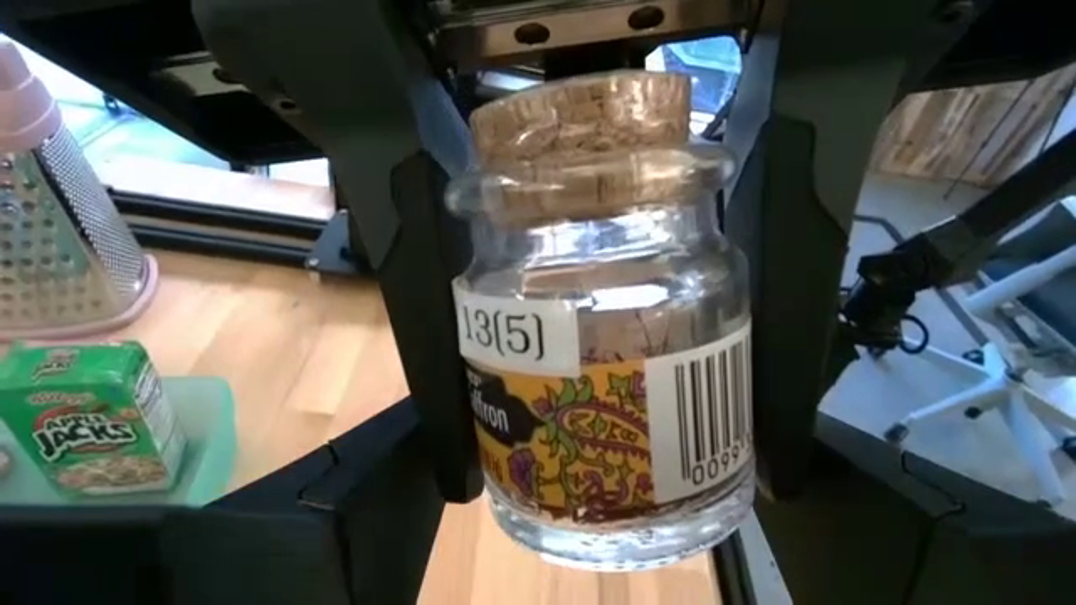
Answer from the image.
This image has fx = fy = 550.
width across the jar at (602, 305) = 3.9 centimetres
